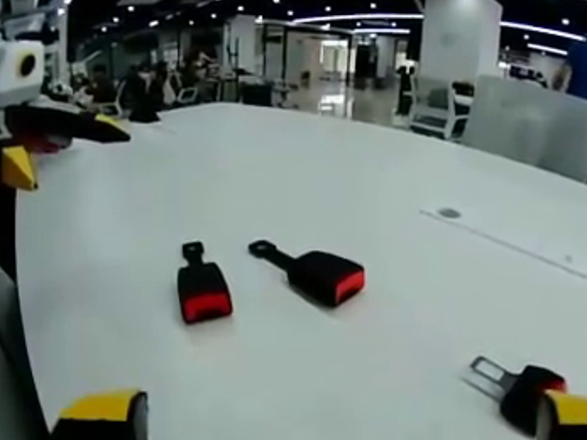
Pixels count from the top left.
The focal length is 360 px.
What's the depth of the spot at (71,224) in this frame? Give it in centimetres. That's 51.3 centimetres.
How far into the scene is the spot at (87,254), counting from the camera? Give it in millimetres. Maybe 428 millimetres.
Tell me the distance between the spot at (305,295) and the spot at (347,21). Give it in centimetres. I get 682.6 centimetres.
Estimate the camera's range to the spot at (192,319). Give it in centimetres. Depth: 31.3 centimetres.
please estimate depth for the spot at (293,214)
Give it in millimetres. The camera is 542 millimetres from the spot at (293,214).
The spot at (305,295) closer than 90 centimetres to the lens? Yep
